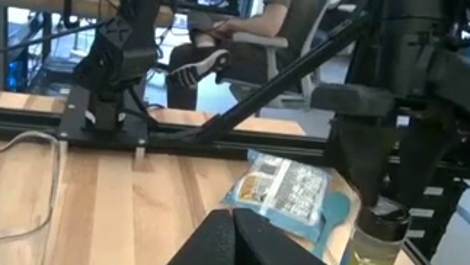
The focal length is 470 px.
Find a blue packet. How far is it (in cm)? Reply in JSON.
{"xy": [283, 185], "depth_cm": 57.2}
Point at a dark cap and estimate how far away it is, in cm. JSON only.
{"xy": [386, 217], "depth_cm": 41.4}
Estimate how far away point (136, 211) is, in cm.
54.8
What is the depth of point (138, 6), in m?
0.576
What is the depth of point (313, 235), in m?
0.538
